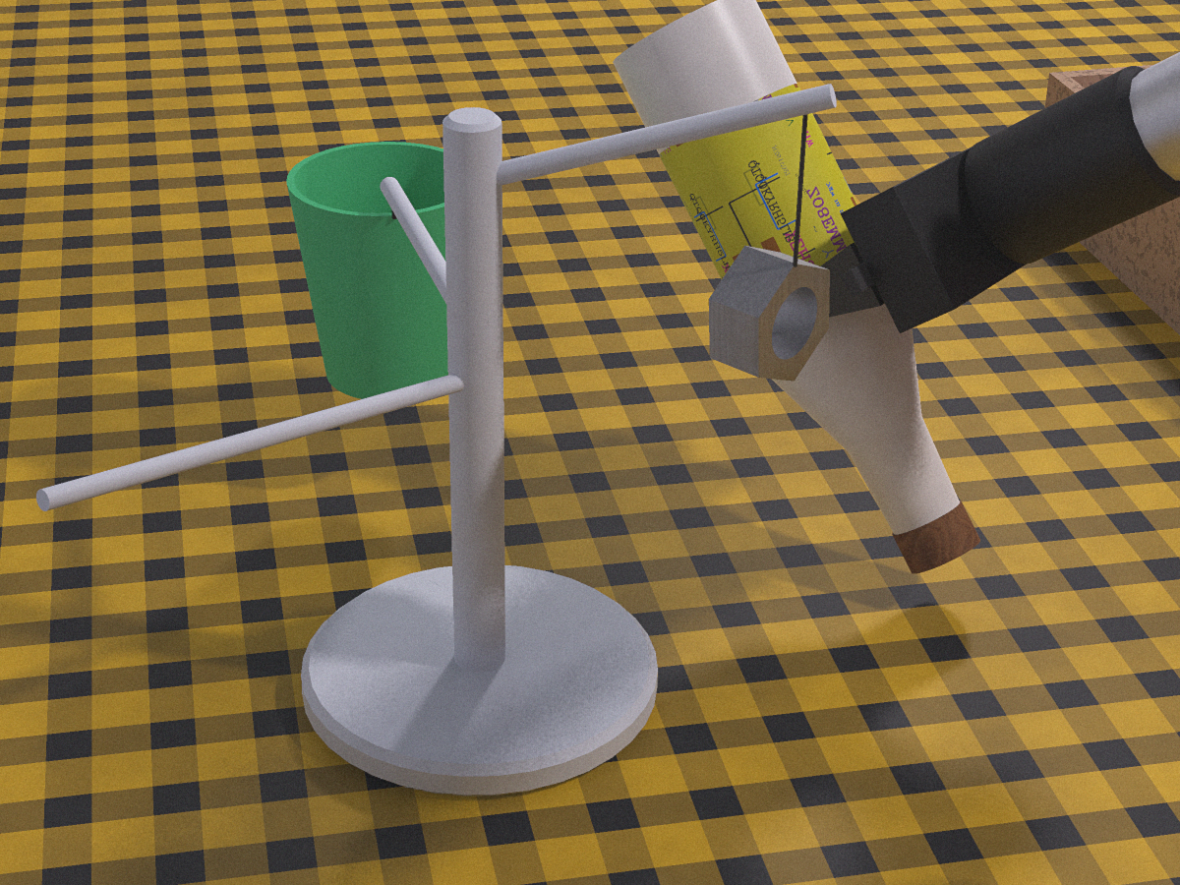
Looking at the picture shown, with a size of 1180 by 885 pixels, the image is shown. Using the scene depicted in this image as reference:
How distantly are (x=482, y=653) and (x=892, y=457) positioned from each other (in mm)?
177

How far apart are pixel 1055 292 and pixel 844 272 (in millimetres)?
365

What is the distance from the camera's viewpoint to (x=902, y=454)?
0.808m

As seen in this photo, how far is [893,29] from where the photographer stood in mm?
1441

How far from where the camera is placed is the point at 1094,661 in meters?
0.801

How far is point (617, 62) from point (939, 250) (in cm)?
16.1

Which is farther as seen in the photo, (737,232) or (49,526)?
(49,526)

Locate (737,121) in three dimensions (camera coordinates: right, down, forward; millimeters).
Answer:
(46, -99, 647)

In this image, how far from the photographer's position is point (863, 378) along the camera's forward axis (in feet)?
2.617

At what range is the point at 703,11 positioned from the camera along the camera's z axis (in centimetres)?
78.6

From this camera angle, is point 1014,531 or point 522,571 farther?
point 1014,531

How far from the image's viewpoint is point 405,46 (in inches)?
54.99

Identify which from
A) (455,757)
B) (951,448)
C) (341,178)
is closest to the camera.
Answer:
(455,757)

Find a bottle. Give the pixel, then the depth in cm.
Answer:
(760,212), 79.0 cm

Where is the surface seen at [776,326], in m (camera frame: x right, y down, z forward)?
(0.062, -0.038, 0.700)

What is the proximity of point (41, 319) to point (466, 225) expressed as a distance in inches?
16.92

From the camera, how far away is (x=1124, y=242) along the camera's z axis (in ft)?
3.570

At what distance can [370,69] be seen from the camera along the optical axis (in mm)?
1358
